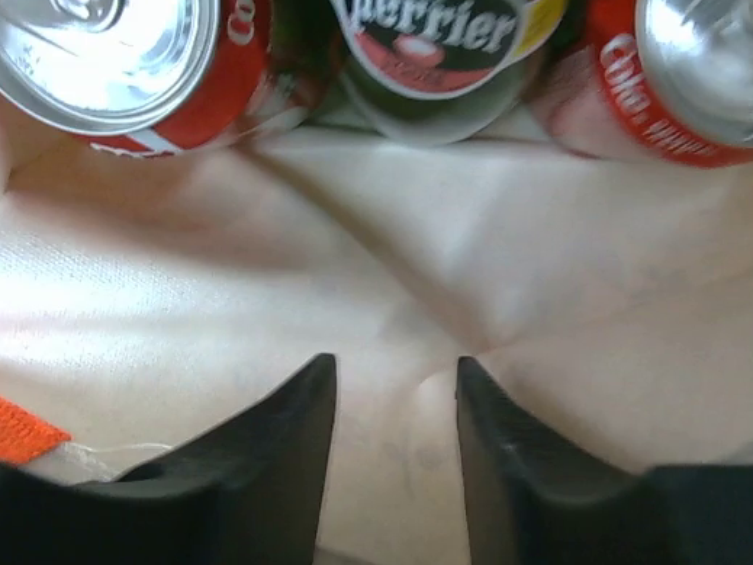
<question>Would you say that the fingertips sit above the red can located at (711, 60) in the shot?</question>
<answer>no</answer>
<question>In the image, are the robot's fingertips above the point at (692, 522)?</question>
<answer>yes</answer>
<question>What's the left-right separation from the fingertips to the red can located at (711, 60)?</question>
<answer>2.8 in to the right</answer>
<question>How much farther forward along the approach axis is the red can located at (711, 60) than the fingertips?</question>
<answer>1.5 in</answer>
